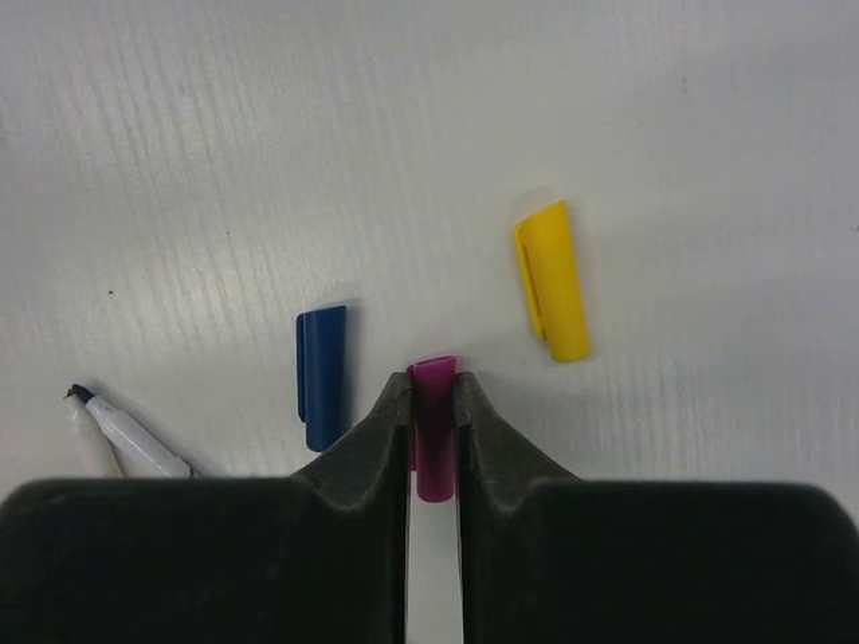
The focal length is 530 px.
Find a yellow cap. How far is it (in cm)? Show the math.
Location: (544, 238)
Edges: (538, 212), (566, 361)
Apparent size = √((566 - 538)² + (361 - 212)²) = 152 px
Actual size ≈ 4.0 cm
Distance from the camera = focal length · actual size / apparent size = 530 · 4.0 / 152 = 13.9 cm
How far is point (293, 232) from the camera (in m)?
0.14
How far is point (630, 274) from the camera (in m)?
0.14
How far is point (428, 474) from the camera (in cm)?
14.9
